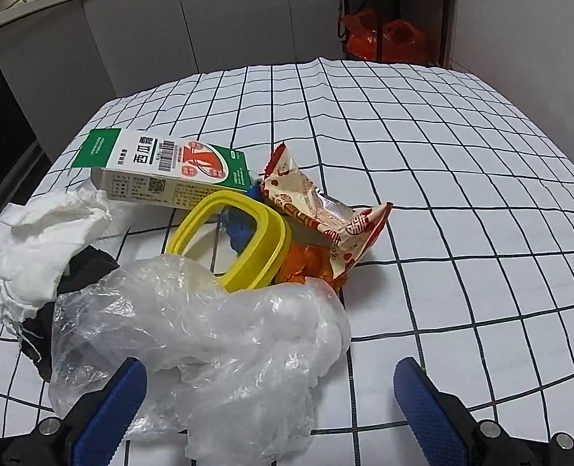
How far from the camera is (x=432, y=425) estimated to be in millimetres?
72

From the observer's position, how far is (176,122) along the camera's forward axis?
1.124ft

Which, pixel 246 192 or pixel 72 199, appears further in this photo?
pixel 246 192

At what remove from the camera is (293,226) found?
17.2 cm

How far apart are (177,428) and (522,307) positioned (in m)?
0.209

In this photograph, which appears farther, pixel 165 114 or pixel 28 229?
pixel 165 114

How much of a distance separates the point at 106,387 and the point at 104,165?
141 mm

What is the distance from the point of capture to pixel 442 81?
0.402 m

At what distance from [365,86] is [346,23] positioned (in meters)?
0.589

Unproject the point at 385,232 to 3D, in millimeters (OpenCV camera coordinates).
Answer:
(65, -2, 198)

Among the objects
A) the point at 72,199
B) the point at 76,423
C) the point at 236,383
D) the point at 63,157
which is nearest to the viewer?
the point at 76,423

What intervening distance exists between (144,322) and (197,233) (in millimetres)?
114

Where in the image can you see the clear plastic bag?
(217,342)

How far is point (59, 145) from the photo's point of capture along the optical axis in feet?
2.271

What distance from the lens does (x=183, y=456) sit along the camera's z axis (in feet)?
0.373

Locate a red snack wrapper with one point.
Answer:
(318,206)

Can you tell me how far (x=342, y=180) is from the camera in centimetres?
23.5

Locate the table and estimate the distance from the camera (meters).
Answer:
(493, 201), 0.215 meters

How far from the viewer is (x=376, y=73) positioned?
0.408 m

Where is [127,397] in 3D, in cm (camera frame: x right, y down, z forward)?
(-5.3, 5.2, 8.1)
